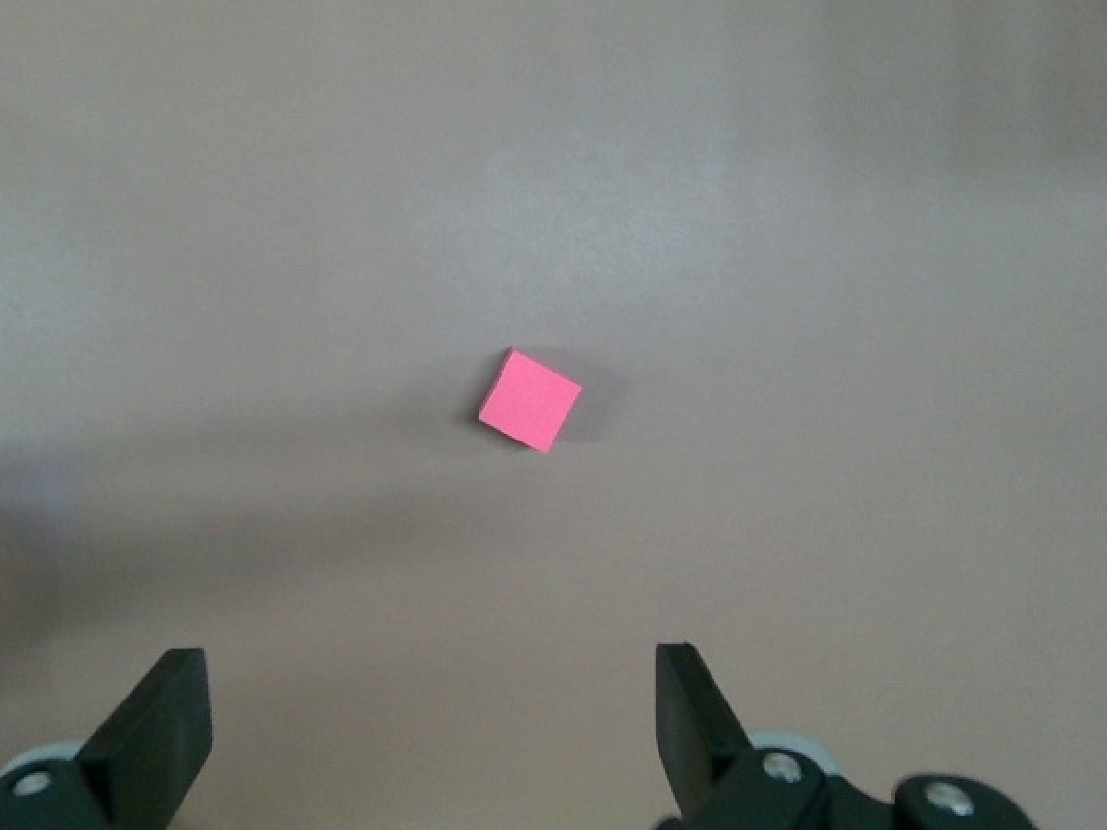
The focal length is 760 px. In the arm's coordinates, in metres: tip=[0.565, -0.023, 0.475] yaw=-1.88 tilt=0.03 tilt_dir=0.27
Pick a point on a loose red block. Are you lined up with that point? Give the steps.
Loose red block: pixel (530, 401)
Going straight down, the gripper lands at: (475, 402)
Gap right in the picture ≈ 0.044 m
Gap up in the picture ≈ 0.008 m
Picture right, in the arm's axes = (cos(yaw), sin(yaw)) = (cos(-1.88), sin(-1.88)) = (-0.304, -0.953)
Picture up, in the arm's axes = (-sin(yaw), cos(yaw)) = (0.953, -0.304)
Move = gap right × picture right + gap up × picture up = 0.044 × (-0.304, -0.953) + 0.008 × (0.953, -0.304) = (-0.006, -0.044) m
Goal = tip + move = (0.565, -0.023) + (-0.006, -0.044) = (0.559, -0.067) m
Distance to move = √((-0.006)² + (-0.044)²) = 0.044 m
Lined up (within 0.02 m)? 0.044 ≥ 0.02, so no
